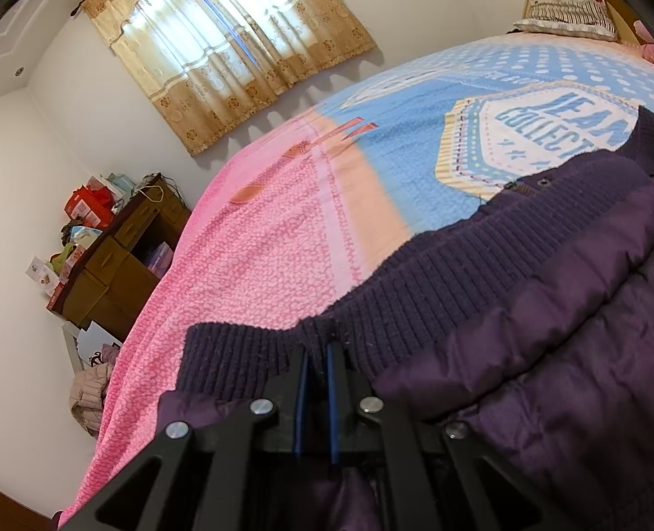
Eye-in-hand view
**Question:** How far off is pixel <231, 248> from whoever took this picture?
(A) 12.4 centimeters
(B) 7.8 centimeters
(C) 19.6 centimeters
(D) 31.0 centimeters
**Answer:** (D) 31.0 centimeters

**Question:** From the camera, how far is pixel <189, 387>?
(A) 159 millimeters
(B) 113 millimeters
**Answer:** (B) 113 millimeters

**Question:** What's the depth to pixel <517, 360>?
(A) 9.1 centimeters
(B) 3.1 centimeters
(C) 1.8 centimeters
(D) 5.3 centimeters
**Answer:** (A) 9.1 centimeters

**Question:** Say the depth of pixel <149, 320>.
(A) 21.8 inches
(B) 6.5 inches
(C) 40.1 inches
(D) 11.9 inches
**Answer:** (D) 11.9 inches

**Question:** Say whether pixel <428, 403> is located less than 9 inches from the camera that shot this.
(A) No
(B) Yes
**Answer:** (B) Yes

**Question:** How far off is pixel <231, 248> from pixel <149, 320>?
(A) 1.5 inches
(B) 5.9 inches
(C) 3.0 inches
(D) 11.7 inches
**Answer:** (B) 5.9 inches

